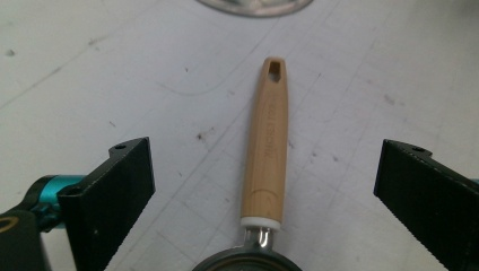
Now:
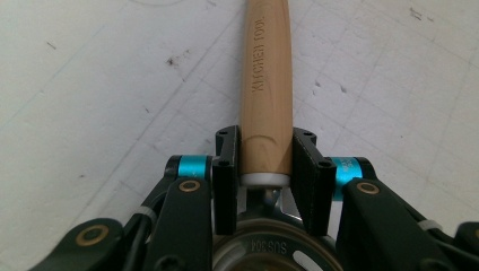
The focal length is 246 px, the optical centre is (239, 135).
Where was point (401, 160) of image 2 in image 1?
[388, 219]
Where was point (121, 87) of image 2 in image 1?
[161, 156]
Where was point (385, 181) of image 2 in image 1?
[375, 237]
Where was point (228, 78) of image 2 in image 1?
[244, 149]
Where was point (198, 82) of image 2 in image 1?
[220, 153]
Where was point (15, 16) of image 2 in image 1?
[89, 103]
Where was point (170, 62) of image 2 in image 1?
[199, 137]
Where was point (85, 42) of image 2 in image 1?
[136, 121]
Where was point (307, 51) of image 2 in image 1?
[305, 128]
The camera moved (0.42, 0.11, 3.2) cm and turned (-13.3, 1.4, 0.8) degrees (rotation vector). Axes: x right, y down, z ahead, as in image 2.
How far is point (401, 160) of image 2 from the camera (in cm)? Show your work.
Same point in image 1: (388, 219)
Lens distortion: small
With the camera's turn undone = (388, 219) rotated by (13.3, -1.4, -0.8) degrees = (374, 156)
Parallax in x = 374 − 401 = -27 px
Pixels from centre = 374 − 239 = 135 px
Depth = (focal length × move right − pixels from centre × move ahead) ÷ parallax = (246 × 0.42 − 135 × 3.2) ÷ (-27) = (103.32 − 432) ÷ (-27) = -328.68 ÷ (-27) = 12.2 cm
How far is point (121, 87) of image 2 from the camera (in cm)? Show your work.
Same point in image 1: (161, 156)
Lens distortion: small
With the camera's turn undone = (161, 156) rotated by (13.3, -1.4, -0.8) degrees = (154, 100)
Parallax in x = 154 − 121 = 33 px
Pixels from centre = 154 − 239 = -85 px
Depth = (focal length × move right − pixels from centre × move ahead) ÷ parallax = (246 × 0.42 − (-85) × 3.2) ÷ 33 = (103.32 − (-272)) ÷ 33 = 375.32 ÷ 33 = 11.4 cm
